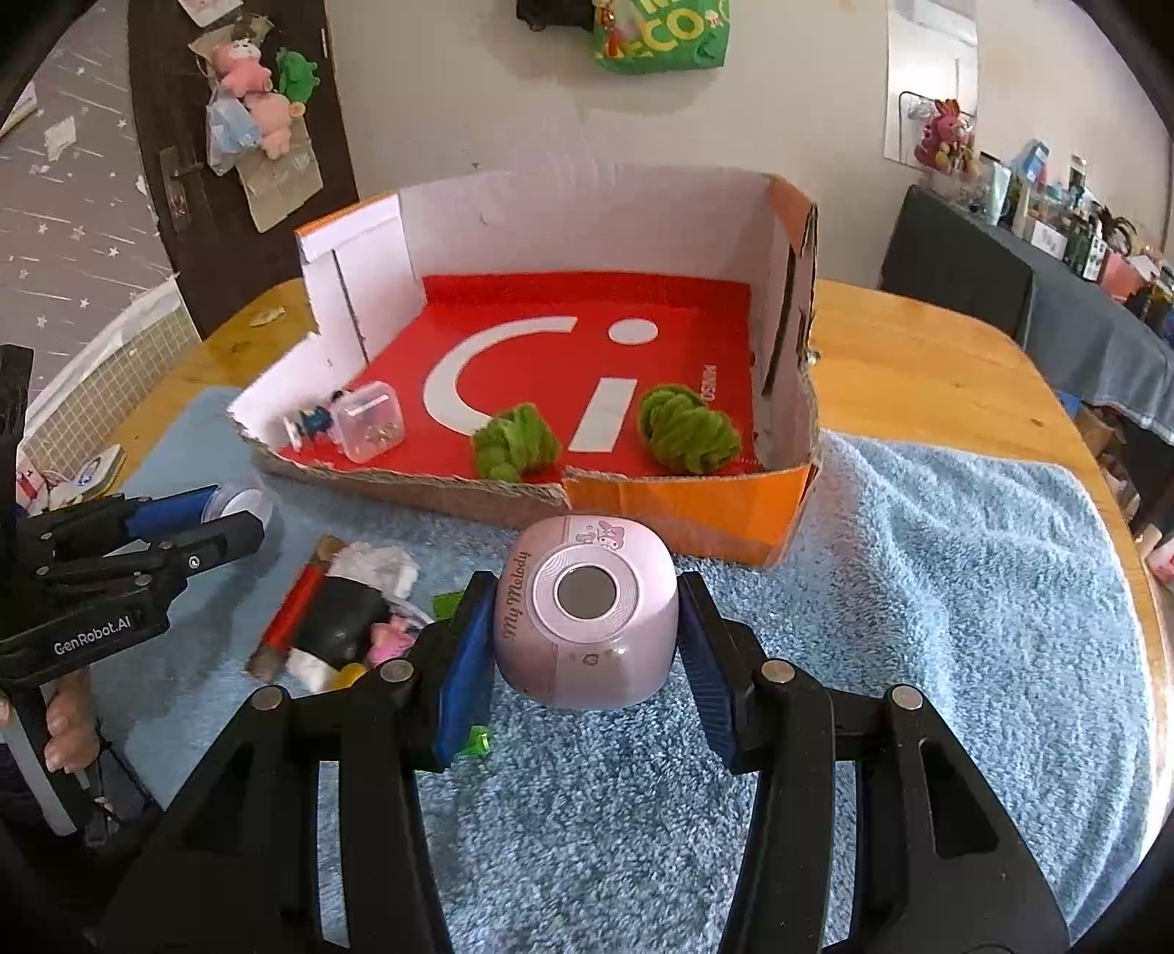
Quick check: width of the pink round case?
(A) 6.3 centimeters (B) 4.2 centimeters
B

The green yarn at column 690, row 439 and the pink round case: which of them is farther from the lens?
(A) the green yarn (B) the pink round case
A

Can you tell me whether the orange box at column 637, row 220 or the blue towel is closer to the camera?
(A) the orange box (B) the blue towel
B

